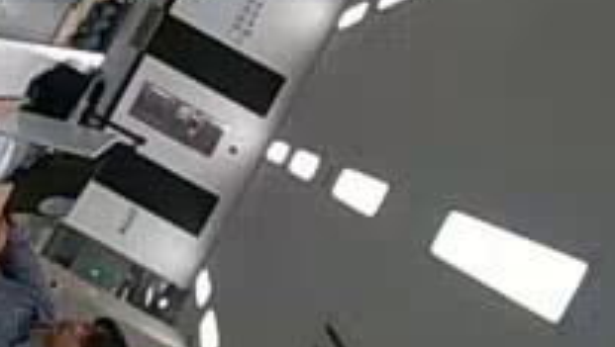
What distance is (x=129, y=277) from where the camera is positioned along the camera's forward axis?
28.779ft

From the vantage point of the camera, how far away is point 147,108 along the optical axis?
8.120m

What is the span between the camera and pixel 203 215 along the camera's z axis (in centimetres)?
874.6

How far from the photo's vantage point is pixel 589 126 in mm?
3235

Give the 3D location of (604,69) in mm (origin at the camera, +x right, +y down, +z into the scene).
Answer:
(1395, -510, 3354)

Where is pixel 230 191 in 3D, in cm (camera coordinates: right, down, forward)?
(-108.4, 24.2, 886.5)

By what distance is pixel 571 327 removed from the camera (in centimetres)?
269.8

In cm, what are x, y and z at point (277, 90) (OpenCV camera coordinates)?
(-42.9, -114.3, 882.8)

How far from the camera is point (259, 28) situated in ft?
28.253

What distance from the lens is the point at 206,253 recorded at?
354.95 inches

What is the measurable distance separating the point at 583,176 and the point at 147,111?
604.1 centimetres

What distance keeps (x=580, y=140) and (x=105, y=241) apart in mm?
6652

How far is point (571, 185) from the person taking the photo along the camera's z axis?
314.1 centimetres

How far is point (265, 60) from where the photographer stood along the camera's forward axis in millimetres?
8713
